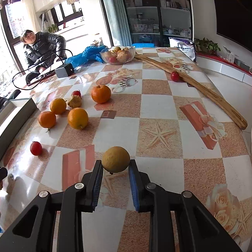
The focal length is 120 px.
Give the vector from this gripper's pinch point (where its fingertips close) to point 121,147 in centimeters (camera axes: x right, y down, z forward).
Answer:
(0.6, -2.3, -1.8)

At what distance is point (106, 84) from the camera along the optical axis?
27.0cm

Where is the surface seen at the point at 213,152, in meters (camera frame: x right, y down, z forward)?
(0.121, 0.034, 0.129)

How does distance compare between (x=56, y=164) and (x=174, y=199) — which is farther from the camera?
(x=56, y=164)

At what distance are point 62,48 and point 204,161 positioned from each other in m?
1.475

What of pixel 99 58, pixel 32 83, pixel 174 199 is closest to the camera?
pixel 174 199

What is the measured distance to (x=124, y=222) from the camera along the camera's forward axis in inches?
3.61

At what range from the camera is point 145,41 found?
4.718 ft

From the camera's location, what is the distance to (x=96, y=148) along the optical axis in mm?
155

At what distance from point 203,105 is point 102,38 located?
53.98 inches

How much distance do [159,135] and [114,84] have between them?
6.58 inches

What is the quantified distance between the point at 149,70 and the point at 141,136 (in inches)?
8.65

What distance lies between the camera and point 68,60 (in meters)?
0.367

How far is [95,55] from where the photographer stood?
400 millimetres

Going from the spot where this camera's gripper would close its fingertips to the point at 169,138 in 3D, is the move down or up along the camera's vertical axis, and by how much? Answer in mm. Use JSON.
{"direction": "up", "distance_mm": 27}

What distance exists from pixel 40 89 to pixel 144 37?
1671 millimetres

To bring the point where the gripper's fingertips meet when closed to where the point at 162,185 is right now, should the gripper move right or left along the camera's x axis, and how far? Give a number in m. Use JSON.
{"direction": "right", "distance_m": 0.051}

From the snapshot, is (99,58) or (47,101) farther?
(99,58)

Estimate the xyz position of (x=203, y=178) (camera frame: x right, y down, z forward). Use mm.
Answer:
(94, 60, 110)

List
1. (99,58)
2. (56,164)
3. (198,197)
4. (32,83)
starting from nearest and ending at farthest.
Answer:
1. (198,197)
2. (56,164)
3. (99,58)
4. (32,83)

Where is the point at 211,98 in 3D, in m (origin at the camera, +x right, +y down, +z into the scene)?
(0.168, -0.056, 0.187)

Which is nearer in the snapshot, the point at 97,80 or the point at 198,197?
the point at 198,197

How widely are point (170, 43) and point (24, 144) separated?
1723 millimetres

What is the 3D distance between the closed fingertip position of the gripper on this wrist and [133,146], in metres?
0.037

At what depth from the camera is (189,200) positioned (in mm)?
57

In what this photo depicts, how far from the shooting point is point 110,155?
0.101 metres

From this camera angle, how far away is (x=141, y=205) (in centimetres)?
6.1
